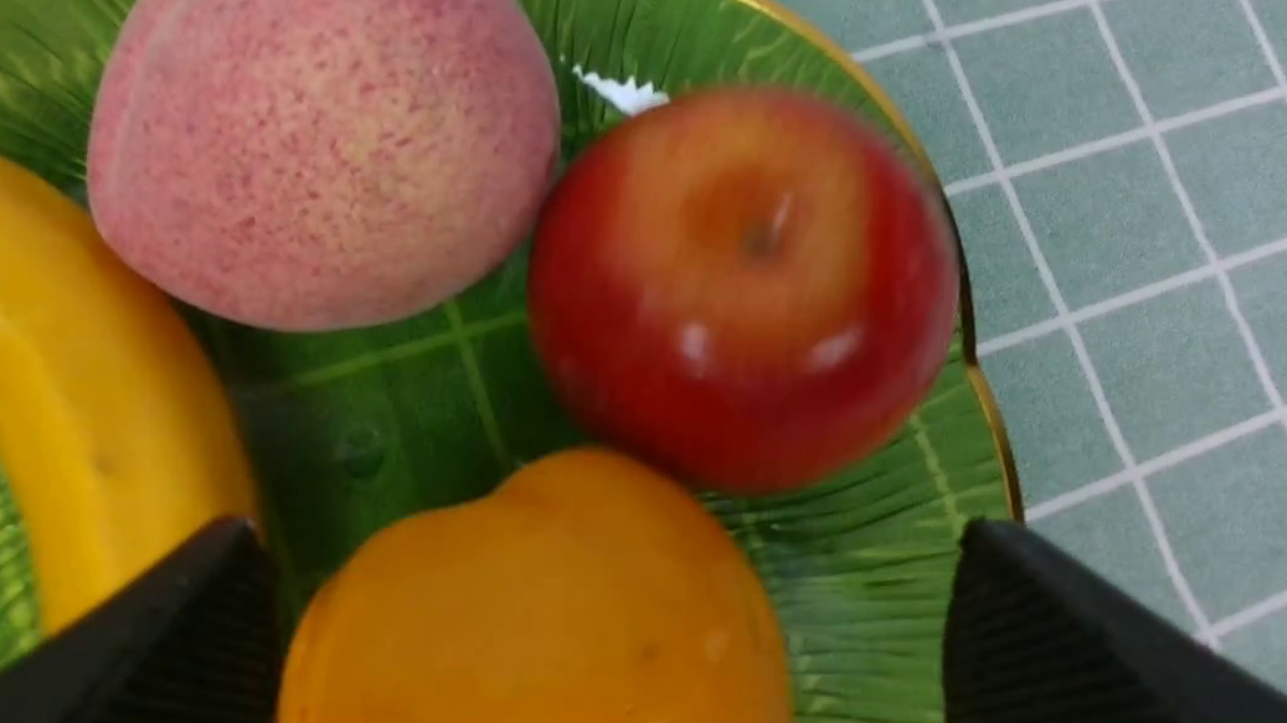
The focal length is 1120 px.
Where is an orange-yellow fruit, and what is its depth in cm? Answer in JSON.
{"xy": [541, 624], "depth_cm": 15.5}
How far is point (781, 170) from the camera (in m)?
0.183
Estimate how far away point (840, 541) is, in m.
0.232
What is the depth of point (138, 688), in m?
0.087
